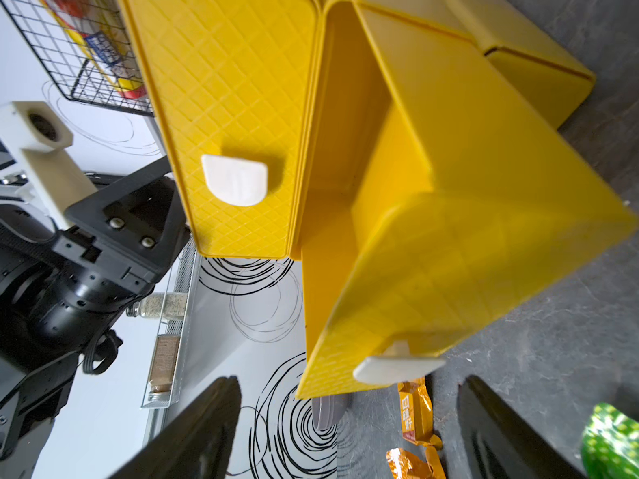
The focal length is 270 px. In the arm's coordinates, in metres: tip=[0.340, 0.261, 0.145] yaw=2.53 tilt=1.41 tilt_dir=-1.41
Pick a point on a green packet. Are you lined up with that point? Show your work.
Green packet: at (624, 452)
Going straight down, the gripper lands at: (638, 379)
Gap right in the picture ≈ -0.007 m
Gap up in the picture ≈ -0.028 m
Picture right, in the arm's axes = (cos(yaw), sin(yaw)) = (cos(2.53), sin(2.53)) = (-0.819, 0.574)
Picture up, in the arm's axes = (-sin(yaw), cos(yaw)) = (-0.574, -0.819)
Move = gap right · picture right + gap up · picture up = -0.007 · (-0.819, 0.574) + (-0.028) · (-0.574, -0.819) = (0.022, 0.019) m
Target = tip + move = (0.340, 0.261) + (0.022, 0.019) = (0.362, 0.280) m
Distance to move = √(0.022² + 0.019²) = 0.029 m
Lined up (within 0.02 m)? 0.029 ≥ 0.02, so no
